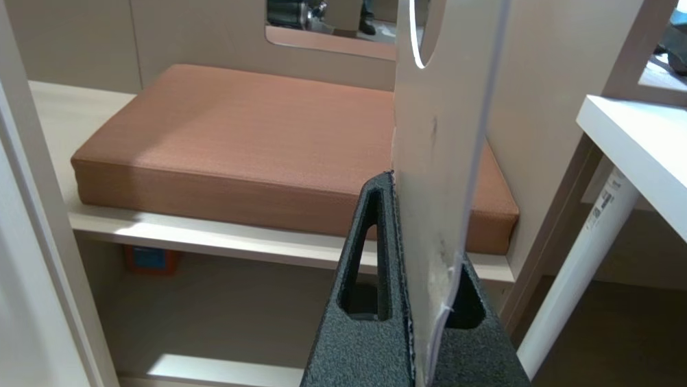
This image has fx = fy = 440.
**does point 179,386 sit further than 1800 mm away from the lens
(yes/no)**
No

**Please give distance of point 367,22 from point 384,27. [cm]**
Somewhere around 3.9 cm.

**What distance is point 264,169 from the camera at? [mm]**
Depth: 681 mm.

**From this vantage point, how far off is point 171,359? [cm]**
Looks like 88.8 cm.

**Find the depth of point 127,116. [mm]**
The depth is 771 mm.

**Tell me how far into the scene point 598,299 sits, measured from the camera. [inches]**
Close to 48.7 in.

